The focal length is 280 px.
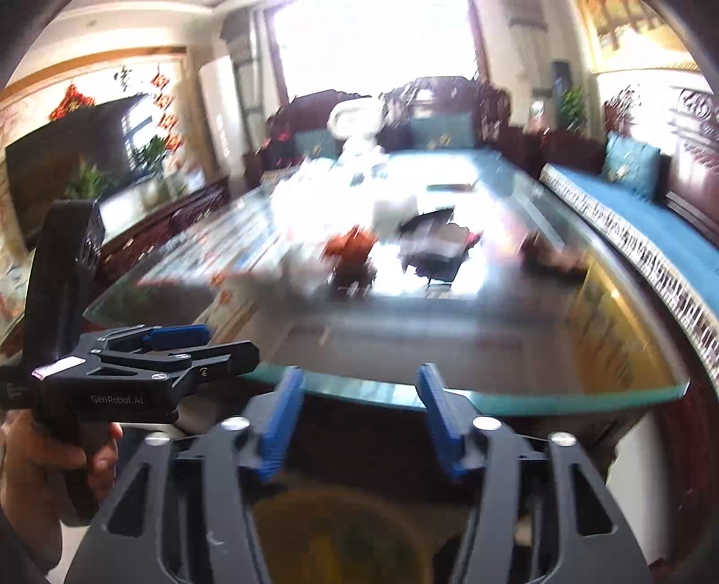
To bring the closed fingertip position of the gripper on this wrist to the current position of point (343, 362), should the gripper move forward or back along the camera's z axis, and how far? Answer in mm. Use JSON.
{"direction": "forward", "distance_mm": 83}

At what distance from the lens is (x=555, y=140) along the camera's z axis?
1102 mm

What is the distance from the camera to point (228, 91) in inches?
73.07

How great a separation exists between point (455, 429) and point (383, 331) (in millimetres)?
163

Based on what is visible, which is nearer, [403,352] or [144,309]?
[403,352]

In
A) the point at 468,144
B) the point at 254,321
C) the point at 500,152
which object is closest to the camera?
the point at 254,321

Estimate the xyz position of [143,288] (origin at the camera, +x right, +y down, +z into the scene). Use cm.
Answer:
(-41.1, -2.5, 41.1)

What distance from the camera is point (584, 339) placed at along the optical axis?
17.8 centimetres

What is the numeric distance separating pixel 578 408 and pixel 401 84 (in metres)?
2.514

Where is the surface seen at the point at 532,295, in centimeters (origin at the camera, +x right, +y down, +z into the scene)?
(17.5, -0.6, 23.8)

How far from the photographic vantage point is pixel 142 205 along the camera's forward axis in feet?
5.483

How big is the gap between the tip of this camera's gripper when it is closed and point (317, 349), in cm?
10.5

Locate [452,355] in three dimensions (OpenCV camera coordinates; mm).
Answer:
(72, 41, 199)

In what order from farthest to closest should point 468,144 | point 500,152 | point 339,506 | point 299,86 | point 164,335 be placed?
point 299,86 → point 468,144 → point 500,152 → point 339,506 → point 164,335

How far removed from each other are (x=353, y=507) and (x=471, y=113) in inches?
96.34

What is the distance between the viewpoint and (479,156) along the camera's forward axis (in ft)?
3.447

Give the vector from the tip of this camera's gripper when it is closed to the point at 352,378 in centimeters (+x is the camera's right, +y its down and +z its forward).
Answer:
(-0.5, 2.0, 6.9)

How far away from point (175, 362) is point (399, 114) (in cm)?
248.5

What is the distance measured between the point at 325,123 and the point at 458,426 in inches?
103.21

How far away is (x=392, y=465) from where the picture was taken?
16.1 cm

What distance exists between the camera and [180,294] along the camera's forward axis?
35.6 cm

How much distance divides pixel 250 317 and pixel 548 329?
293mm

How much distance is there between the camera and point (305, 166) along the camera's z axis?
0.728m

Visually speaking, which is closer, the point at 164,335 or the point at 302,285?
the point at 164,335

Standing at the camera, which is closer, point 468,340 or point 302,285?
point 468,340

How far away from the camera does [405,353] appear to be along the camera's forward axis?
0.687 feet

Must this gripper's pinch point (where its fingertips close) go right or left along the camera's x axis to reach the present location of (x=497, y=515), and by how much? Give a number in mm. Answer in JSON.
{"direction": "right", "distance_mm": 28}
